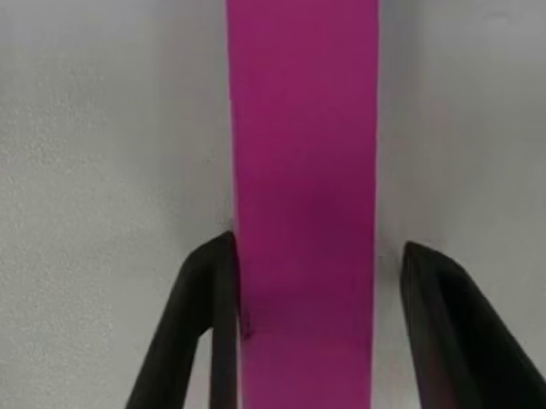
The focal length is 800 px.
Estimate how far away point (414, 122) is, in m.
0.118
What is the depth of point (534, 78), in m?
0.117
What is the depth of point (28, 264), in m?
0.124
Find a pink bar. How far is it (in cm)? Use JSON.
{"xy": [301, 12], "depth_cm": 9.9}
